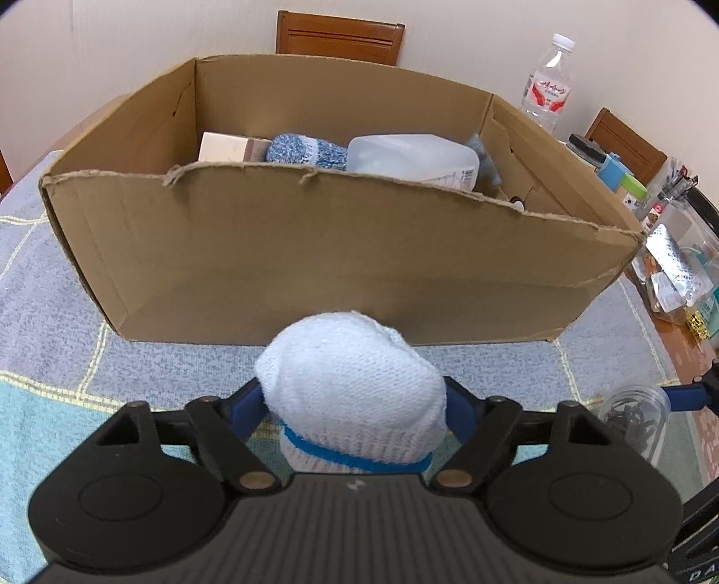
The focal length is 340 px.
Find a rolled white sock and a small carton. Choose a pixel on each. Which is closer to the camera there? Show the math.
Rolled white sock: pixel (352, 400), depth: about 11.0 cm
Small carton: pixel (224, 146), depth: about 20.8 cm
Compare the depths: 11.0 < 20.8
Closer to the camera: rolled white sock
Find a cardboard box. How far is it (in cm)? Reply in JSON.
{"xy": [314, 251], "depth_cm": 11.4}
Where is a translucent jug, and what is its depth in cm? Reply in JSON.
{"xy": [413, 159], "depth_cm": 19.7}
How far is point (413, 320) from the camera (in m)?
0.159
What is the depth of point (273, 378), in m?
0.123
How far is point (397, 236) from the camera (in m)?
0.112
